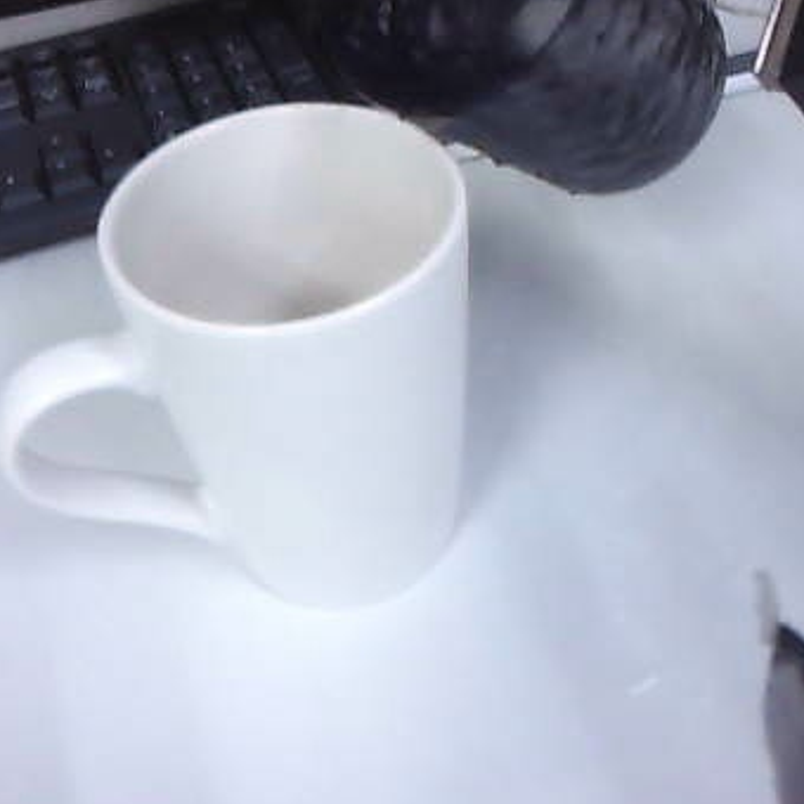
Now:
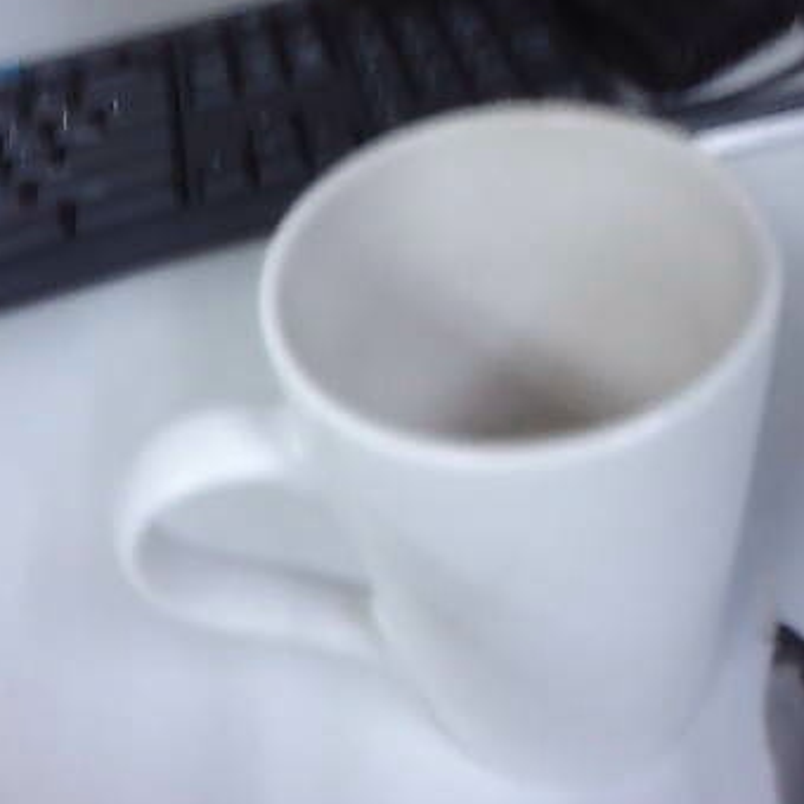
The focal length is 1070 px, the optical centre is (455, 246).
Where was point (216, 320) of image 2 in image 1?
[16, 316]
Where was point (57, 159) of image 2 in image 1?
out of view
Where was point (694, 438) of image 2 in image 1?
[358, 331]
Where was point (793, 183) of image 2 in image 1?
[508, 181]
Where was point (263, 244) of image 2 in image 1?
[58, 250]
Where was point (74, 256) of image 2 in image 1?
out of view
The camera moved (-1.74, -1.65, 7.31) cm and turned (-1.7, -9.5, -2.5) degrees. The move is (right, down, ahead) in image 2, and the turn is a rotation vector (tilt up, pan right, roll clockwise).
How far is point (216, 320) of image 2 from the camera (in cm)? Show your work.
Same point in image 1: (16, 316)
Lens distortion: small
With the camera's turn undone = (16, 316) rotated by (1.7, 9.5, 2.5) degrees = (210, 267)
Shift in y = 267 - 320 = -53 px
Pixels from centre = 267 - 246 = 21 px
Depth = (focal length * move down - pixels from centre * move ahead) / shift = (1070 * (-1.65) - 21 * 7.31) / (-53) = (-1765.5 - 153.51) / (-53) = -1919.01 / (-53) = 36.2 cm
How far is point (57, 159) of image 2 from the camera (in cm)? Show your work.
Same point in image 1: out of view, so can't triangulate
Estimated depth ~ 38.8 cm
